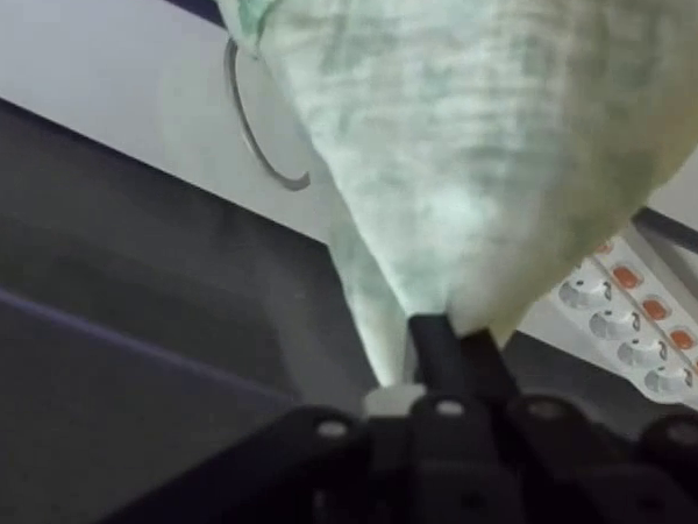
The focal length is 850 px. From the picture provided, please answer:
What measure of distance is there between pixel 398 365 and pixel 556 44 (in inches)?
2.76

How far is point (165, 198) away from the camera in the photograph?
717mm

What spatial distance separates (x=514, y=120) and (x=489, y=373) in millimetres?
52

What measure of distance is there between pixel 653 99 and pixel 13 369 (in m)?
0.513

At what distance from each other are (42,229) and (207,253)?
133 mm

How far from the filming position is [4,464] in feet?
1.775

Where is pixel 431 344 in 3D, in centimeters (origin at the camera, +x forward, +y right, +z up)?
(15.6, 1.5, -1.5)

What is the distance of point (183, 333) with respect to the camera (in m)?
0.652

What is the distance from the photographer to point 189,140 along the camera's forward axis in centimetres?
67.3

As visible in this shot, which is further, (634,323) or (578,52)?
(634,323)

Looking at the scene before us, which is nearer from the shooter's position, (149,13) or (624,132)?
(624,132)

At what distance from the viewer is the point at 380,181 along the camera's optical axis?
0.566 feet

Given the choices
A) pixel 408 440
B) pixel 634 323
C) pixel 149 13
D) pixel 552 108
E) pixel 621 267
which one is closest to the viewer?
pixel 408 440

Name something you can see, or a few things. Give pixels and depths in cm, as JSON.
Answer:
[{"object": "cloth", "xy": [538, 77], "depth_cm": 16.9}]

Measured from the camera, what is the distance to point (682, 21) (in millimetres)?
173

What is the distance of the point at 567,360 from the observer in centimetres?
77.8

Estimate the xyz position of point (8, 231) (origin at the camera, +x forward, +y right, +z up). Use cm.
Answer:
(64.0, -26.1, 2.4)

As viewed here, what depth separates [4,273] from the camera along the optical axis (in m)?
0.618
